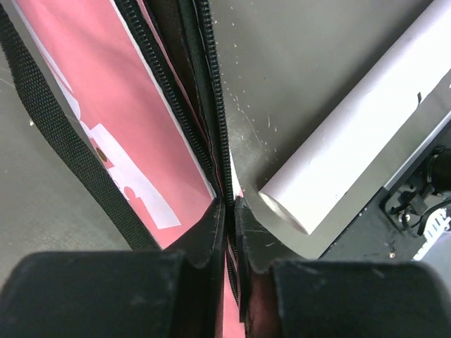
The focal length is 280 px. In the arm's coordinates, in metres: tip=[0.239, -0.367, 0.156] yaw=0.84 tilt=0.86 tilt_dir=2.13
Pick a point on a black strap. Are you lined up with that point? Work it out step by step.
Black strap: at (39, 102)
Going straight down, the gripper lands at: (190, 181)
Error right in the picture ≈ -0.124 m
Error up in the picture ≈ 0.069 m
Picture right, in the arm's axes = (cos(yaw), sin(yaw)) = (cos(0.84), sin(0.84)) = (0.667, 0.745)
Picture up, in the arm's axes = (-sin(yaw), cos(yaw)) = (-0.745, 0.667)
Move = error right × picture right + error up × picture up = -0.124 × (0.667, 0.745) + 0.069 × (-0.745, 0.667) = (-0.134, -0.046) m
Goal = tip + move = (0.239, -0.367) + (-0.134, -0.046) = (0.105, -0.413) m
Distance to move = √((-0.134)² + (-0.046)²) = 0.142 m
Lined up (within 0.02 m)? 0.142 ≥ 0.02, so no
